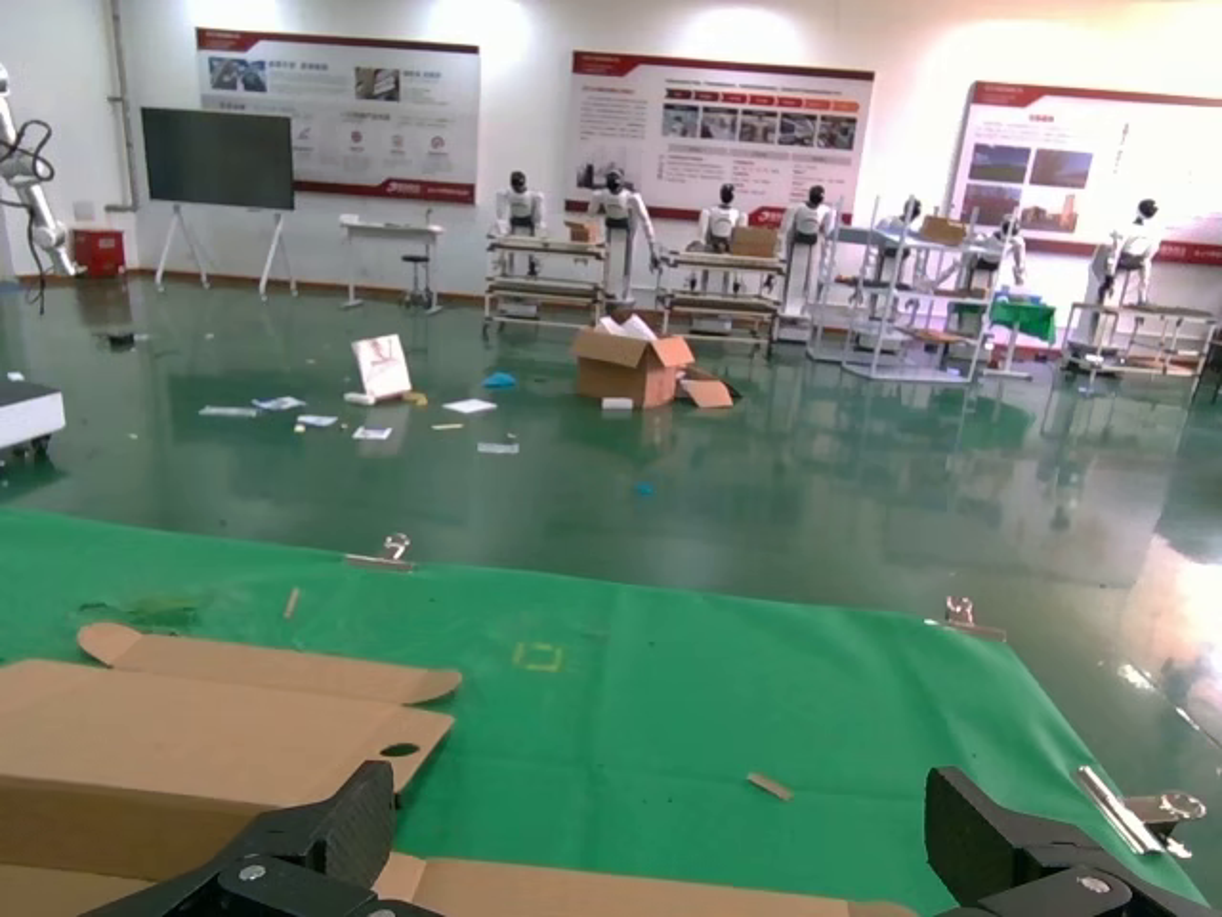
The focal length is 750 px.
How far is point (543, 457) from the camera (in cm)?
353.9
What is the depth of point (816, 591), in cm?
252.8
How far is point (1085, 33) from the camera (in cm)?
483.2
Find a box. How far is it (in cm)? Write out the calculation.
Location: (617, 363)
Endpoints: (579, 364), (676, 374)
Span in pixels = √((676 - 579)² + (374 - 364)²) = 98 px
True span ≈ 57.7 cm
Depth = focal length · true span / span in pixels = 750 · 57.7 / 98 = 441.6 cm
